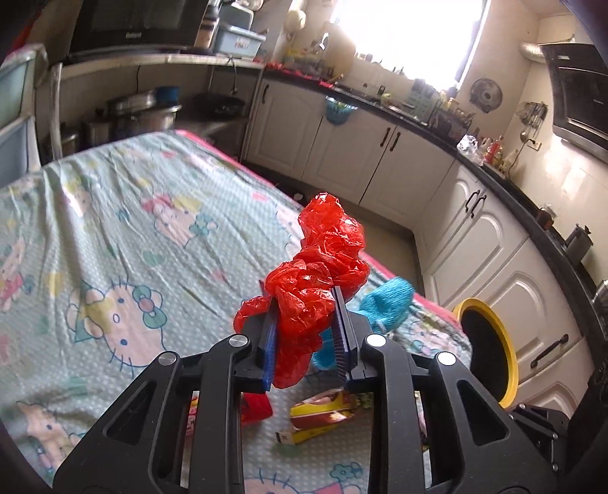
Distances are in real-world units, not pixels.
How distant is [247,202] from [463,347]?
0.395 meters

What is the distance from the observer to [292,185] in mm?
1537

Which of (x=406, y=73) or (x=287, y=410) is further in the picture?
(x=406, y=73)

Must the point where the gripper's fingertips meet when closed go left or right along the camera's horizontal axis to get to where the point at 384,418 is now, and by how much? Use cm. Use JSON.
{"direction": "right", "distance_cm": 2.1}

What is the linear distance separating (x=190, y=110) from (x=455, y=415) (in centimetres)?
148.7

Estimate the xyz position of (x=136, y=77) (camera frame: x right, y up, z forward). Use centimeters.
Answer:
(-77.5, 76.4, 66.7)

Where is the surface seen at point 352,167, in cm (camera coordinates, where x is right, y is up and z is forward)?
(29.7, 45.5, 136.1)

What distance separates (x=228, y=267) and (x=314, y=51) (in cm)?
156.5

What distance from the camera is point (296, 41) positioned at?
51.16 inches

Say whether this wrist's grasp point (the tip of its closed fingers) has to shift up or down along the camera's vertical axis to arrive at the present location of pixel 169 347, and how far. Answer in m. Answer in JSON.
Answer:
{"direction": "down", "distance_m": 0.058}

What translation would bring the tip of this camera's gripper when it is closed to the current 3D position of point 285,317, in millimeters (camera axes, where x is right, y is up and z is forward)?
(-7, 3, -36)

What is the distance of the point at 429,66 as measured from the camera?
49.65 inches

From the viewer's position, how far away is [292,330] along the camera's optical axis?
0.093m

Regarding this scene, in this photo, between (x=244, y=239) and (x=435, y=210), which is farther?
(x=435, y=210)

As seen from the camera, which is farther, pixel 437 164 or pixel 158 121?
pixel 437 164

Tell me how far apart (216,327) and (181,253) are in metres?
0.099

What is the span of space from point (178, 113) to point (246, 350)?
1377 mm

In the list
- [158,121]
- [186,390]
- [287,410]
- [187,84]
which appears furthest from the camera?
[187,84]

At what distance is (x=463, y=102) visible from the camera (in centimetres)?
127.8

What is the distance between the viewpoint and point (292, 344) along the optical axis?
3.86 inches

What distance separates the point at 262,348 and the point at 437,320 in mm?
306

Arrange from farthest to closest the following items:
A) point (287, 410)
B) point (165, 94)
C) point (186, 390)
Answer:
point (165, 94), point (287, 410), point (186, 390)

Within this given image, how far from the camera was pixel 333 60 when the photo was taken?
1.350 m

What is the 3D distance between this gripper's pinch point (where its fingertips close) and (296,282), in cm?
2.7

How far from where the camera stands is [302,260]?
12.9cm

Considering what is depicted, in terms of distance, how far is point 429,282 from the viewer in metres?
1.044

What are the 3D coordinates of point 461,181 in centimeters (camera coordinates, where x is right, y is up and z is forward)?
(84.5, 32.3, 102.1)
